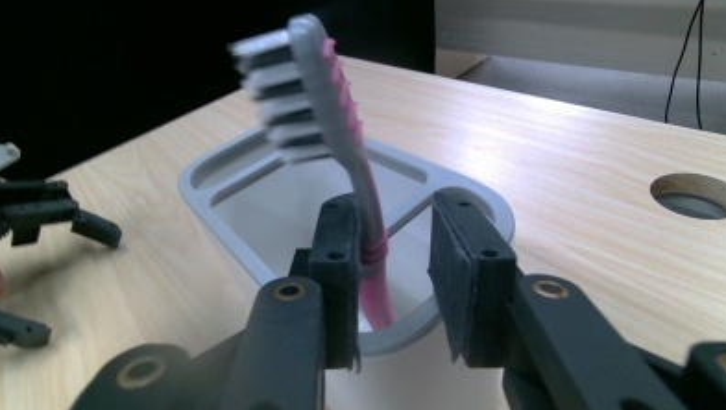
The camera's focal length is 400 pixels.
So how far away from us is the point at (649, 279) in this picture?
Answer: about 22.6 cm
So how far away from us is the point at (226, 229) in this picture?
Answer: about 15.0 cm
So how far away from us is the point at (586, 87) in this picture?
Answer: about 181.7 cm
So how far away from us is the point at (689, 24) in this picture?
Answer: about 113.0 cm
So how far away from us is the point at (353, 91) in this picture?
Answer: about 52.0 cm
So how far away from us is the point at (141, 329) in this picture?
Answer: about 27.1 cm
